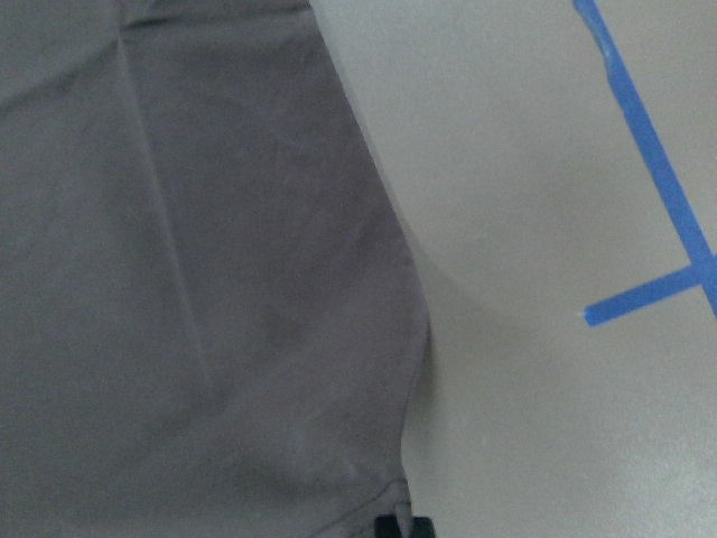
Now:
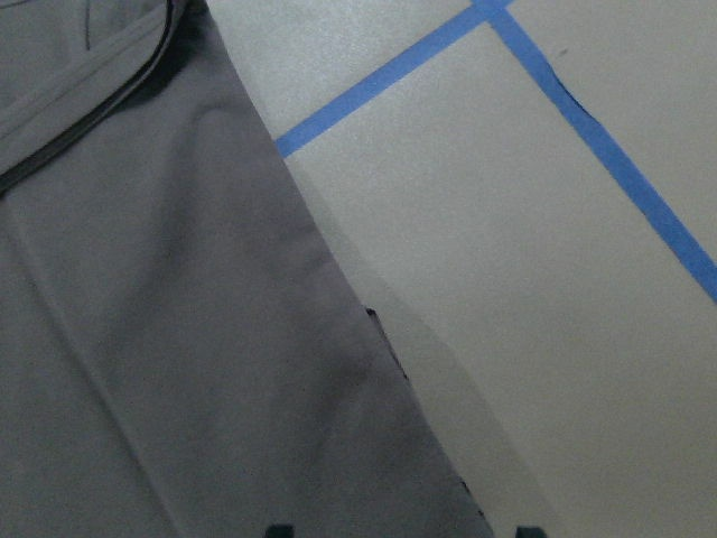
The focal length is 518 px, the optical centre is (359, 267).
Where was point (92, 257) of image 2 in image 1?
out of view
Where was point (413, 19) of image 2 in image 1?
out of view
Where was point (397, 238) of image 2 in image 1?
out of view
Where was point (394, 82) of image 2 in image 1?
out of view
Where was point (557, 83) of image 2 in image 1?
out of view
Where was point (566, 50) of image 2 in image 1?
out of view
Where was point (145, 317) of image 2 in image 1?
out of view
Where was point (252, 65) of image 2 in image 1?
out of view
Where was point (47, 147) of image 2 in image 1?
out of view
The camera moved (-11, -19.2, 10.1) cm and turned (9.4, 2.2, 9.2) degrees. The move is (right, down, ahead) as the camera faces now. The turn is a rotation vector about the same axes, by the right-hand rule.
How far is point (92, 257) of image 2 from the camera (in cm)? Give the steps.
Match in image 1: out of view, so can't triangulate
Depth by eye ≈ 23.2 cm
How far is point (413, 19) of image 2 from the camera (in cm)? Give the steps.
Match in image 1: out of view, so can't triangulate
Depth by eye ≈ 23.5 cm
